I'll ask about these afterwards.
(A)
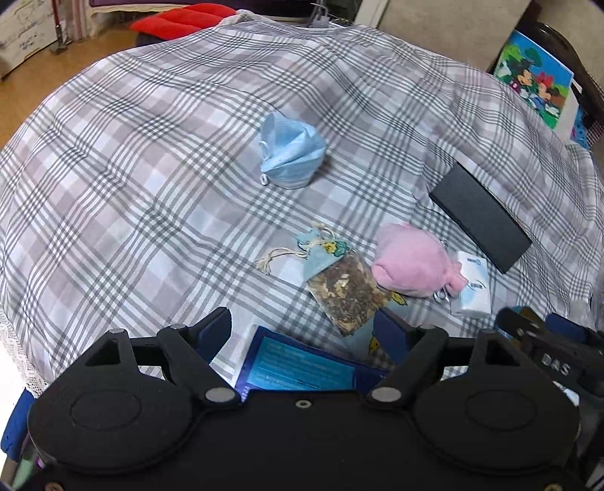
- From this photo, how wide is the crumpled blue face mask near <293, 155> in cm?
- roughly 7 cm
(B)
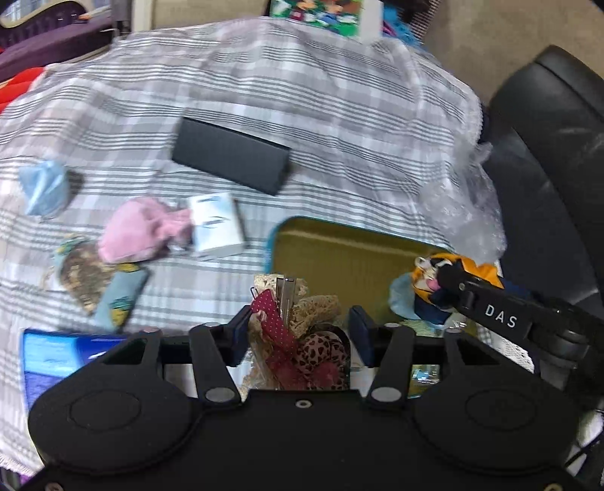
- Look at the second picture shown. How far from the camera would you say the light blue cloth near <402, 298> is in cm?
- roughly 33 cm
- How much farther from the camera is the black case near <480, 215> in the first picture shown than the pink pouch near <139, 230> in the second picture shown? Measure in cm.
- 9 cm
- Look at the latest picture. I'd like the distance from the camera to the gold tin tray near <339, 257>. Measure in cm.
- roughly 35 cm
